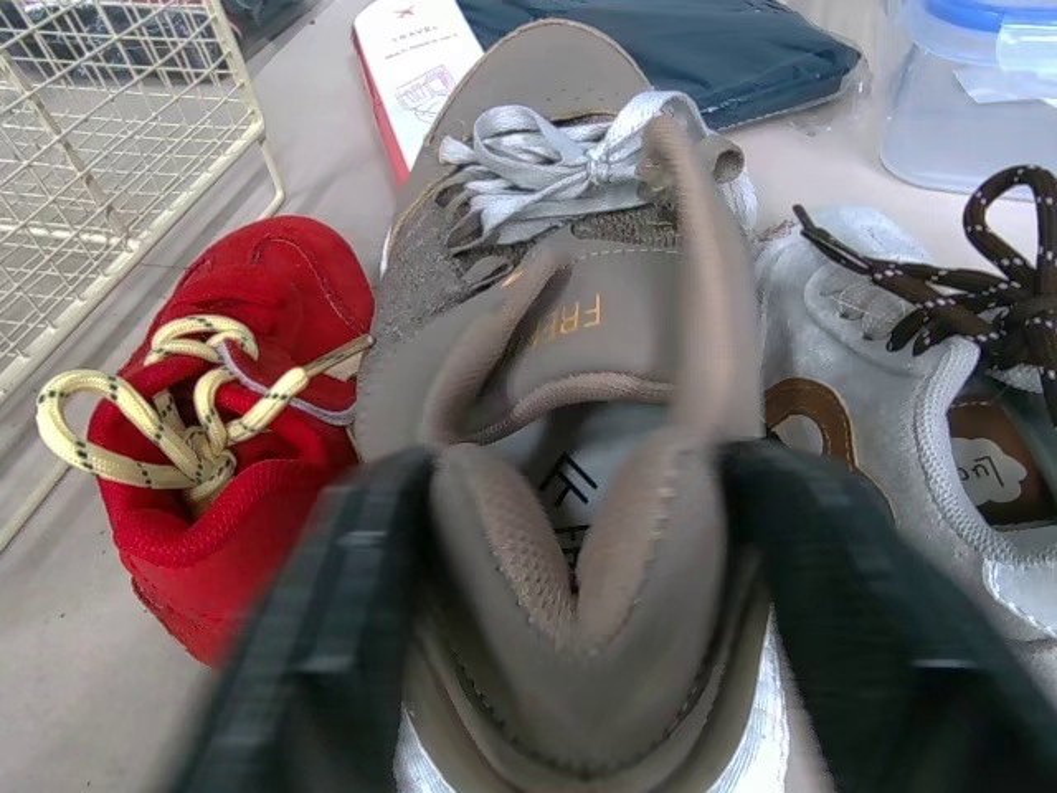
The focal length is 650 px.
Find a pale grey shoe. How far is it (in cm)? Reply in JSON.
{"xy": [567, 326], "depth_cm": 12.7}
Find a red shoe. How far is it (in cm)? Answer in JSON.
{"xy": [218, 433], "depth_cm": 14.1}
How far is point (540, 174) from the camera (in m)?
0.155
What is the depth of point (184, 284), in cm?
19.1
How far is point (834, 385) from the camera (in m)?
0.149
